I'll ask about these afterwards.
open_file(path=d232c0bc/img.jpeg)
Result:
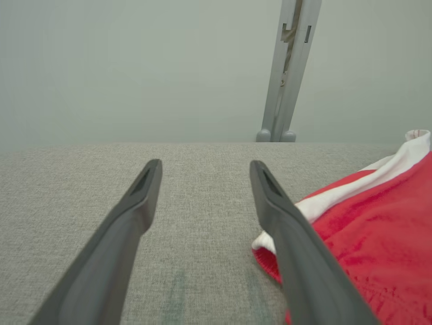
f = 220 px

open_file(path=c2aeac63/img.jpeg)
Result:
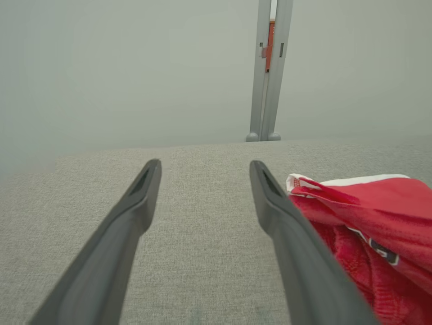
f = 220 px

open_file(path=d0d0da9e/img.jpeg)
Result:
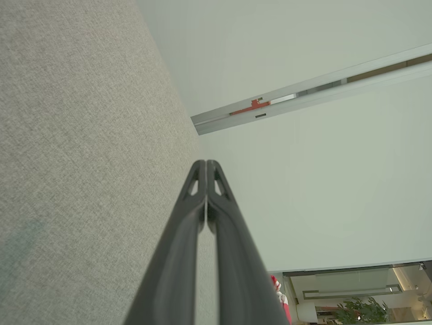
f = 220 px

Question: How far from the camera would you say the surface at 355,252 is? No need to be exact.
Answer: About 42 inches from the camera.

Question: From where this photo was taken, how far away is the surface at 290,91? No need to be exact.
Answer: 27 inches.

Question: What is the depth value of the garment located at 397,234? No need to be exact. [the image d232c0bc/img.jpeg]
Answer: Roughly 6 inches from the viewpoint.

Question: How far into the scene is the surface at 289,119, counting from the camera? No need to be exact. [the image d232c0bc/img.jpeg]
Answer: It's 24 inches away.

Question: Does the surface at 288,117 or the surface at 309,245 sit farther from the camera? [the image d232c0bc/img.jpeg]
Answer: My answer is the surface at 288,117.

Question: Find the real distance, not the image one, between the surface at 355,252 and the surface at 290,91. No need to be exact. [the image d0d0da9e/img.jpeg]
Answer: roughly 34 inches

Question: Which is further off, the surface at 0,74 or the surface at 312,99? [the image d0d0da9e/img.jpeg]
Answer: Farther: the surface at 312,99

